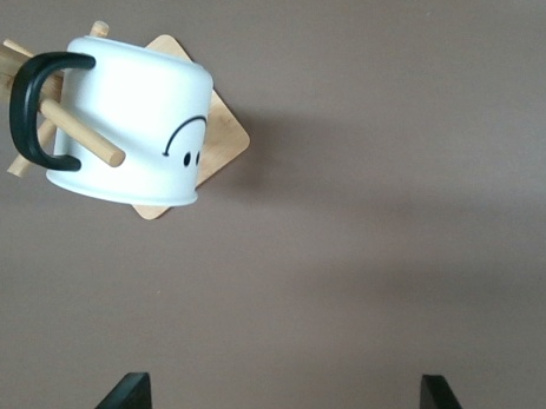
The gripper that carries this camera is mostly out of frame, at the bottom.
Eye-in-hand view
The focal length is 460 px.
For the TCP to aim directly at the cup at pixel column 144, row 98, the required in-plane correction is 3.3 inches left and 4.9 inches up.
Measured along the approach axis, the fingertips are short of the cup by 3.9 inches.
